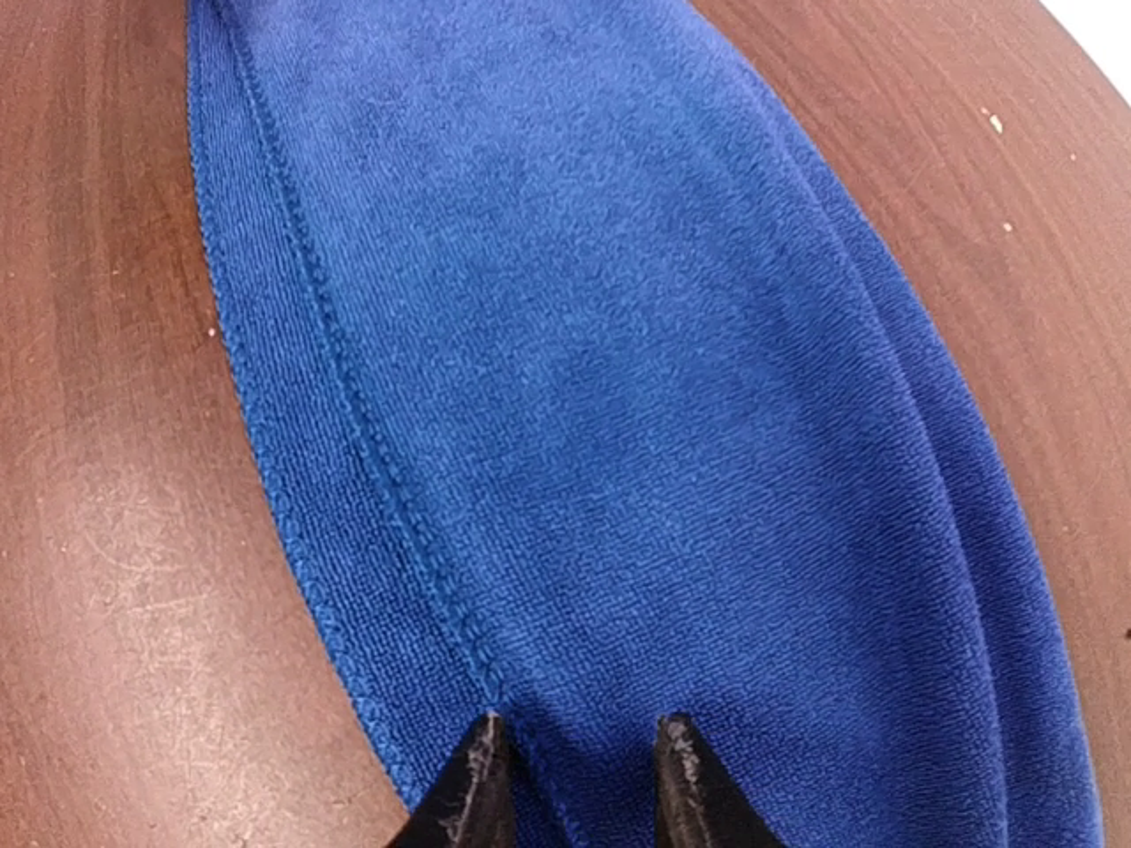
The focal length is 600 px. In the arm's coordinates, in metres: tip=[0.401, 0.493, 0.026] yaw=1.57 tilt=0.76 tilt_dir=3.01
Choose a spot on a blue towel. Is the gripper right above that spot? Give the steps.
Blue towel: pixel (622, 442)
Where the gripper would land: (581, 737)
Gap right in the image ≈ 0.008 m
Gap up in the image ≈ 0.053 m
Image right, in the arm's axes = (cos(yaw), sin(yaw)) = (cos(1.57), sin(1.57)) = (0.001, 1.000)
Image up, in the arm's axes = (-sin(yaw), cos(yaw)) = (-1.000, 0.001)
Move = gap right × image right + gap up × image up = 0.008 × (0.001, 1.000) + 0.053 × (-1.000, 0.001) = (-0.053, 0.008) m
New position = tip + move = (0.401, 0.493) + (-0.053, 0.008) = (0.348, 0.501) m
Length of the move = √((-0.053)² + 0.008²) = 0.054 m
Lined up (within 0.02 m)? 0.054 ≥ 0.02, so no
